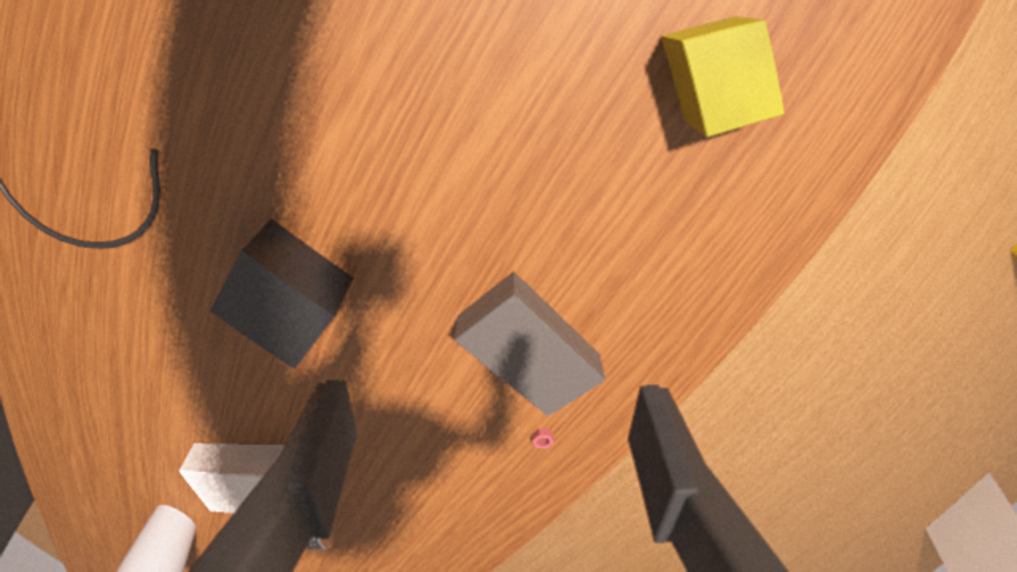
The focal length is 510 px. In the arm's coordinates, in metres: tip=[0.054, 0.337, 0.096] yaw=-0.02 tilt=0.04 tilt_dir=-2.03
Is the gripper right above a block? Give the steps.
Block: at (529, 345)
Going straight down, the gripper lands at: (501, 204)
Offset right in the picture ≈ 0.016 m
Offset up in the picture ≈ -0.068 m
Picture right, in the arm's axes = (cos(yaw), sin(yaw)) = (cos(-0.02), sin(-0.02)) = (1.000, -0.020)
Picture up, in the arm's axes = (-sin(yaw), cos(yaw)) = (0.020, 1.000)
Move = offset right × picture right + offset up × picture up = 0.016 × (1.000, -0.020) + (-0.068) × (0.020, 1.000) = (0.015, -0.068) m
Goal = tip + move = (0.054, 0.337) + (0.015, -0.068) = (0.069, 0.269) m
Distance to move = √(0.015² + (-0.068)²) = 0.070 m
Lined up (within 0.02 m)? 0.070 ≥ 0.02, so no
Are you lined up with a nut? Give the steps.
Nut: at (542, 437)
Going straight down, the gripper lands at: (501, 204)
Offset right in the picture ≈ 0.030 m
Offset up in the picture ≈ -0.158 m
Picture right, in the arm's axes = (cos(yaw), sin(yaw)) = (cos(-0.02), sin(-0.02)) = (1.000, -0.020)
Picture up, in the arm's axes = (-sin(yaw), cos(yaw)) = (0.020, 1.000)
Move = offset right × picture right + offset up × picture up = 0.030 × (1.000, -0.020) + (-0.158) × (0.020, 1.000) = (0.027, -0.159) m
Goal = tip + move = (0.054, 0.337) + (0.027, -0.159) = (0.081, 0.178) m
Distance to move = √(0.027² + (-0.159)²) = 0.161 m
Lined up (within 0.02 m)? 0.161 ≥ 0.02, so no
